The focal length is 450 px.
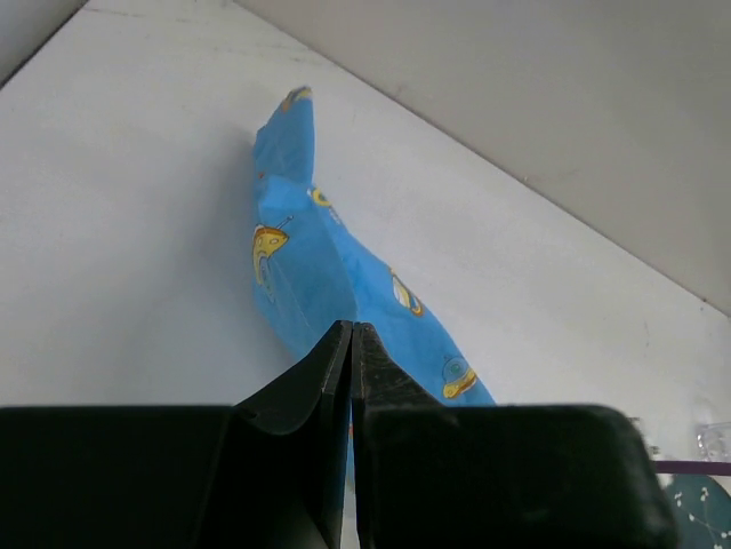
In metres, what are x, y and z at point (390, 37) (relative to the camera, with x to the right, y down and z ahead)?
(0.025, -0.284, 0.517)

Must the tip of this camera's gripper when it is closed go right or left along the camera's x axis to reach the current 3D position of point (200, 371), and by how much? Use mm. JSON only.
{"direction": "left", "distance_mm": 138}

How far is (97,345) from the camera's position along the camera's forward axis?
353 mm

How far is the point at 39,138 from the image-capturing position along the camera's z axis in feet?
1.25

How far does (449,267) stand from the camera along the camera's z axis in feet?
1.78

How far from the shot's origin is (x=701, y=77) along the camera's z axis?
1.531 ft

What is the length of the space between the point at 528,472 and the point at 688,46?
1.883 feet

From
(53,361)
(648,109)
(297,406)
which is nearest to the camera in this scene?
(297,406)

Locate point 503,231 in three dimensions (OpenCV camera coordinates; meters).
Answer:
(0.183, -0.067, 0.607)

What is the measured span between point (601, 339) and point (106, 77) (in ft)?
2.21

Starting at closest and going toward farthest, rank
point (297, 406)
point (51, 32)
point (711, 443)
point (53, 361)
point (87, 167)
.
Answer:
point (297, 406) → point (53, 361) → point (87, 167) → point (51, 32) → point (711, 443)

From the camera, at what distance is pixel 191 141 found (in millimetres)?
444

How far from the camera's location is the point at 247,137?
47.4 centimetres

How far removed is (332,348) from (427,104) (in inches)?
21.35

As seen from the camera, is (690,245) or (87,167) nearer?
(87,167)

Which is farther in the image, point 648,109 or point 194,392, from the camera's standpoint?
point 648,109

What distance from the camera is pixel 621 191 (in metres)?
0.63

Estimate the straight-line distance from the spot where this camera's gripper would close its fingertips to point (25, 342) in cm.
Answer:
31.3

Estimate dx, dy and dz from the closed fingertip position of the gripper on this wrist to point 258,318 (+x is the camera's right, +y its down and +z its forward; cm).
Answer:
(-9.7, 1.9, 26.8)

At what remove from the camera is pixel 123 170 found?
405 millimetres

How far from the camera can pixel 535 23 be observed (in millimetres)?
462

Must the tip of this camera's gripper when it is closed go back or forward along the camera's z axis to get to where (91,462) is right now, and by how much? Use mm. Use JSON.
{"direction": "back", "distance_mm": 118}

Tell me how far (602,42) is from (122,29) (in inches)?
19.46

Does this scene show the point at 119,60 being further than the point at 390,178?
No

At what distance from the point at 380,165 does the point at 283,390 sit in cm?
48.9

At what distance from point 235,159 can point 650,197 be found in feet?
1.83

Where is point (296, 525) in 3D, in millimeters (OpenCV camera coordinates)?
(-10, 34, 61)
